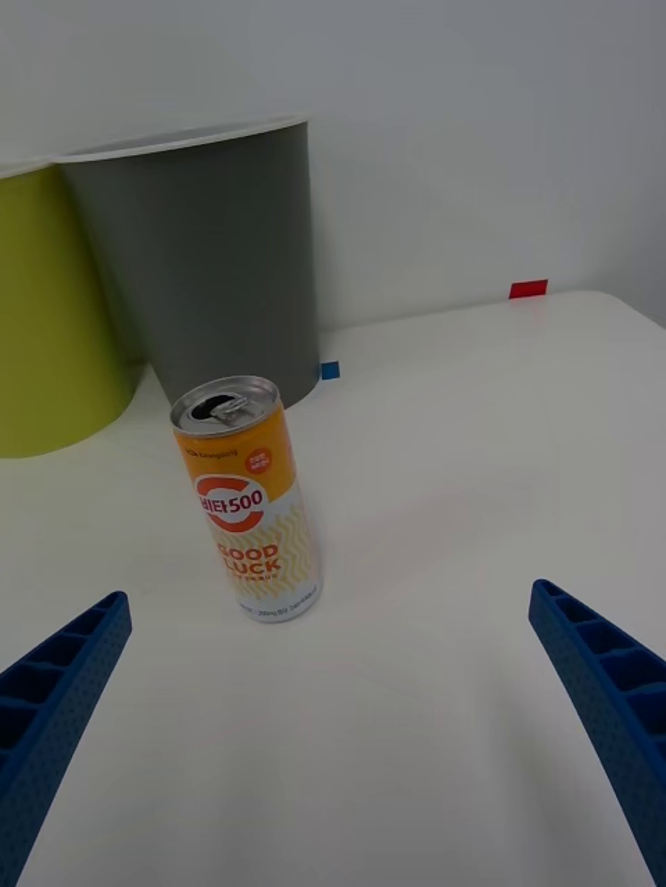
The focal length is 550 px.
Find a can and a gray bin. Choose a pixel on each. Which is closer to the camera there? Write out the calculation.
Can: pixel (250, 502), depth ≈ 25.6 cm
Gray bin: pixel (208, 265), depth ≈ 41.1 cm
Depths: 25.6 < 41.1
Closer: can
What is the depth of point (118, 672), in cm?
29.6
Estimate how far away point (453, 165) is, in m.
0.56
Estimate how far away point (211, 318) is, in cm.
43.8
